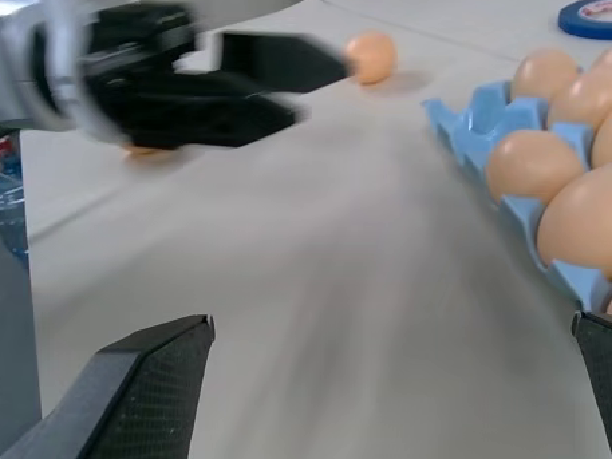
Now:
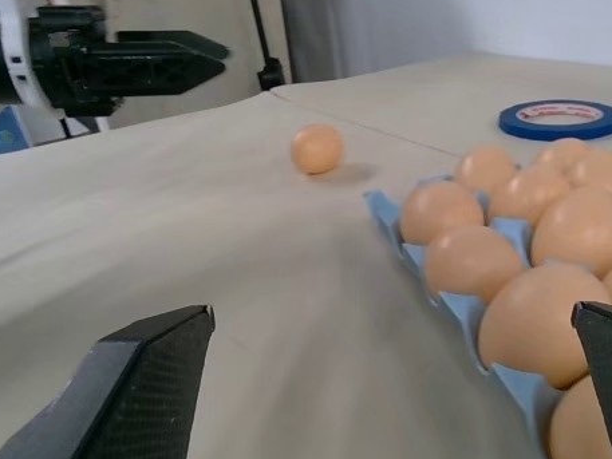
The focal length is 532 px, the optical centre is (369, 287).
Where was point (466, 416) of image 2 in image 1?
[524, 310]
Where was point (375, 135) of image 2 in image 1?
[428, 40]
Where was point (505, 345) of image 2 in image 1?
[564, 244]
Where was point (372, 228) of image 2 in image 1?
[431, 136]
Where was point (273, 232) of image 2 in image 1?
[332, 143]
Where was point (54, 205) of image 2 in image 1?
hidden
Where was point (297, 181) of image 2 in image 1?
[352, 91]
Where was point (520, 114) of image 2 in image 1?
[582, 11]
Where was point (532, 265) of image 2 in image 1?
[592, 168]
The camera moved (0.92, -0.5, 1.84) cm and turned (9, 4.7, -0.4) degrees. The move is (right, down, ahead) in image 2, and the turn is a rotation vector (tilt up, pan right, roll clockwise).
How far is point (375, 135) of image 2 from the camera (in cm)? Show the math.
Match in image 1: (428, 40)
Lens distortion: small
Without the rotation = (428, 40) rotated by (-9, -4.7, 0.4) degrees = (383, 137)
Parallax in x = 383 − 375 = 8 px, too small to triangulate
Depth ≈ 54.9 cm
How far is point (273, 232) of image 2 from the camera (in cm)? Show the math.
Match in image 1: (332, 143)
Lens distortion: small
Without the rotation = (332, 143) rotated by (-9, -4.7, 0.4) degrees = (290, 228)
Parallax in x = 290 − 273 = 17 px
Pixels from centre = 290 − 369 = -79 px
Depth = (focal length × move right − pixels from centre × move ahead) / parallax = (532 × 0.92 − (-79) × 1.84) / 17 = (489.44 − (-145.36)) / 17 = 634.8 / 17 = 37.3 cm
